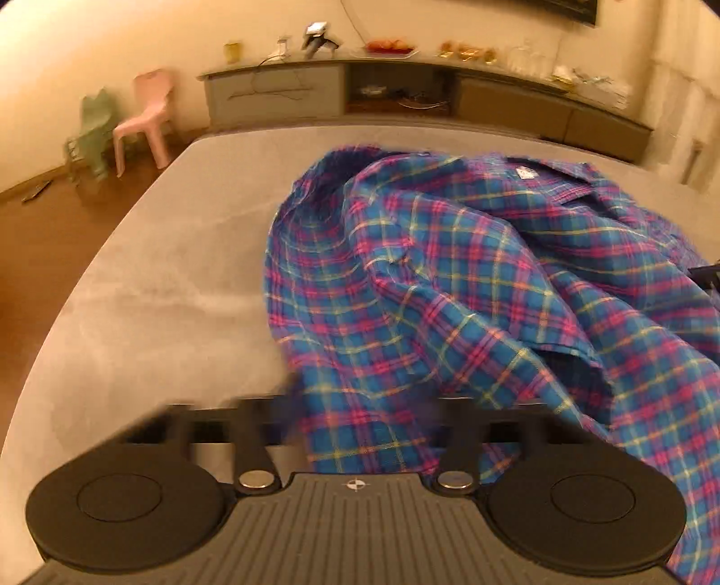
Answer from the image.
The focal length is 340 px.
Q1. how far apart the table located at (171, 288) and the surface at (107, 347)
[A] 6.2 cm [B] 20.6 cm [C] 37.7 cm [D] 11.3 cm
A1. A

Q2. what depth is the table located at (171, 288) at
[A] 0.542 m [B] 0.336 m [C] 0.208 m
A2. C

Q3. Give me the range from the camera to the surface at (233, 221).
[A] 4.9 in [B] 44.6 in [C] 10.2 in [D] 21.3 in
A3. C

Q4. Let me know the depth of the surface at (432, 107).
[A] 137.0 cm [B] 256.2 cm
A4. A

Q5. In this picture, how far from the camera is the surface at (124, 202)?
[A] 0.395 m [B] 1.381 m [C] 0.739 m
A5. B

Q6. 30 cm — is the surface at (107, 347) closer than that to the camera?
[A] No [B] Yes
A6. B

